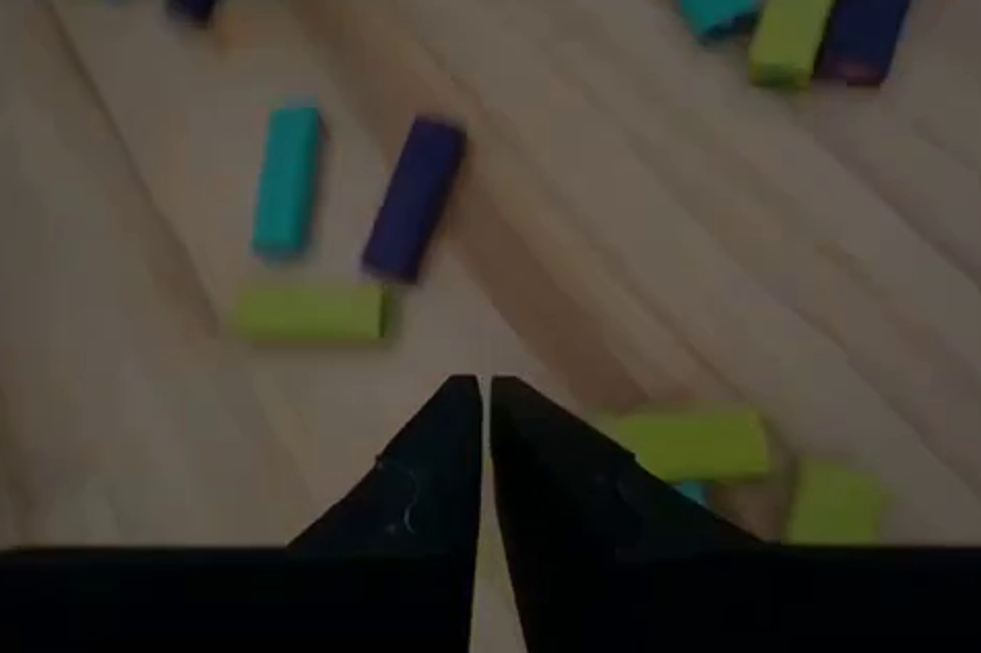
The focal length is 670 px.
After swapping the positions of the yellow-green block located at (841, 499) and the purple block located at (438, 139) in an editor, which side of the yellow-green block located at (841, 499) is the purple block located at (438, 139) on, left or right?
right
Assuming the lens faces north, is the green block located at (792, 29) east or west of the purple block located at (438, 139)?
east
If you were moving the green block located at (792, 29) instead, would you move it left or right, as the camera sees it, to put it dead centre?
left
A caption banner slides in from one edge of the photo. From which edge, top or bottom, must it come to cover the purple block located at (438, 139) before the green block located at (792, 29)?
bottom
